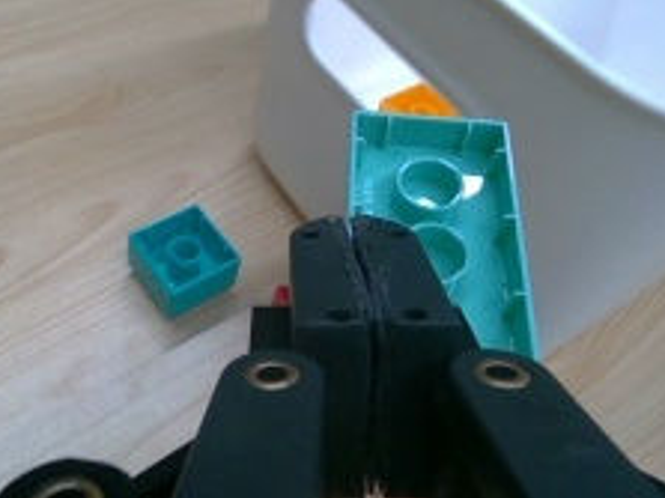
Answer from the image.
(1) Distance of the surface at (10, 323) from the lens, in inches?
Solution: 9.1 in.
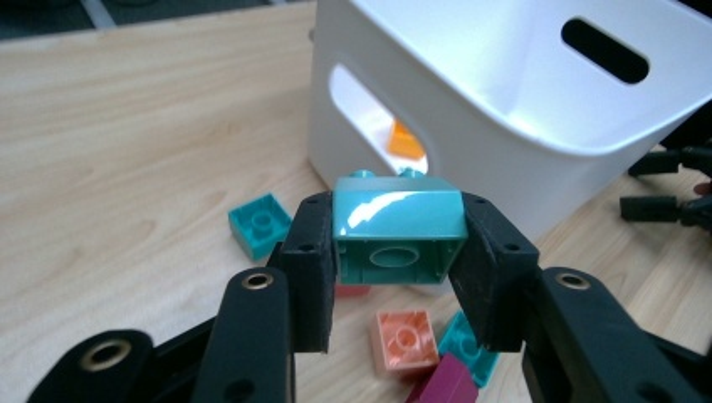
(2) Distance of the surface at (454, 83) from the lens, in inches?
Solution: 5.4 in.
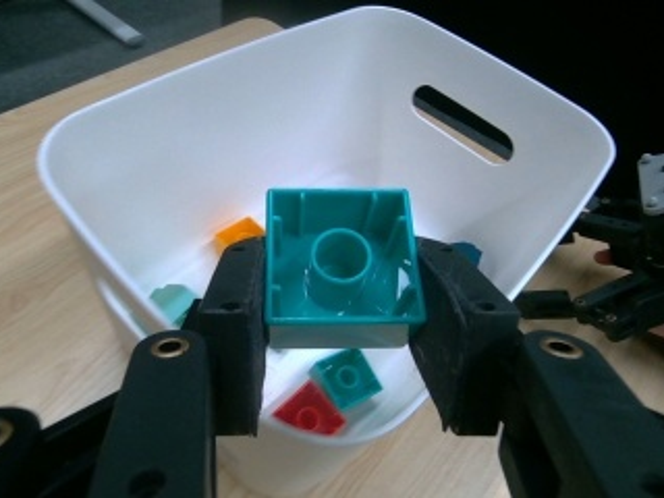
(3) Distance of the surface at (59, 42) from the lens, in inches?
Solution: 56.7 in.
